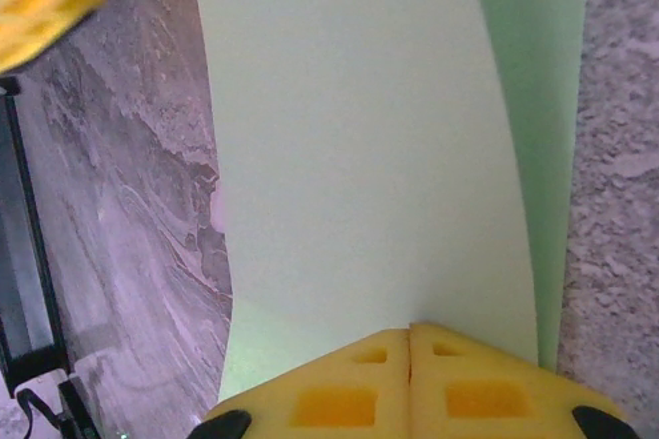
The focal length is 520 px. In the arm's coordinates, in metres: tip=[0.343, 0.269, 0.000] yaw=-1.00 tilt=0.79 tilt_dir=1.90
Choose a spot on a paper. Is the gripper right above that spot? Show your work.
Paper: pixel (374, 208)
Where the gripper would land: (419, 347)
Offset right in the image ≈ -0.010 m
Offset up in the image ≈ 0.025 m
Image right, in the arm's axes = (cos(yaw), sin(yaw)) = (cos(-1.00), sin(-1.00)) = (0.540, -0.841)
Image up, in the arm's axes = (-sin(yaw), cos(yaw)) = (0.841, 0.540)
Move = offset right × image right + offset up × image up = -0.010 × (0.540, -0.841) + 0.025 × (0.841, 0.540) = (0.016, 0.022) m
Target = tip + move = (0.343, 0.269) + (0.016, 0.022) = (0.359, 0.291) m
Distance to move = √(0.016² + 0.022²) = 0.027 m
Lined up (within 0.02 m)? 0.027 ≥ 0.02, so no
